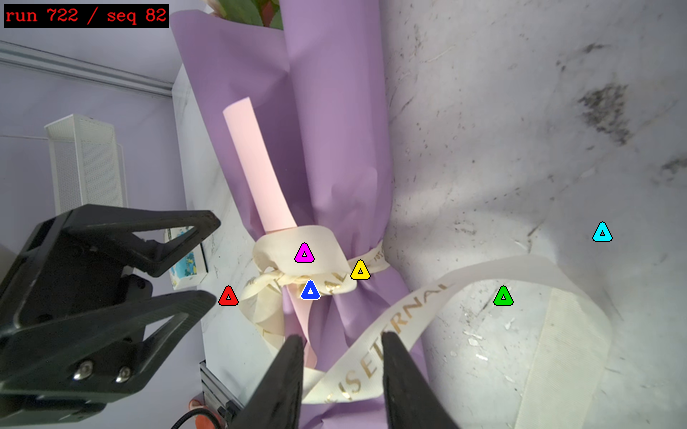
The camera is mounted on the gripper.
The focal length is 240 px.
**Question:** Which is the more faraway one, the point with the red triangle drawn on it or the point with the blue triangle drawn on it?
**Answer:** point with the red triangle drawn on it

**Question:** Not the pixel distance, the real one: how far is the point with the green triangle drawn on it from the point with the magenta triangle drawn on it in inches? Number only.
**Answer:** 4.8

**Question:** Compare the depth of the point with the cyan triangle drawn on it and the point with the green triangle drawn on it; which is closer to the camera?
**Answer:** point with the cyan triangle drawn on it

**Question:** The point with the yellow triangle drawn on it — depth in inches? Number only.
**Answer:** 6.1

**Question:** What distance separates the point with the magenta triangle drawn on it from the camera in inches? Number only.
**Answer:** 5.5

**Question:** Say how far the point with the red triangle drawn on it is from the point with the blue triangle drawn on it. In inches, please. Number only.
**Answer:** 16.0

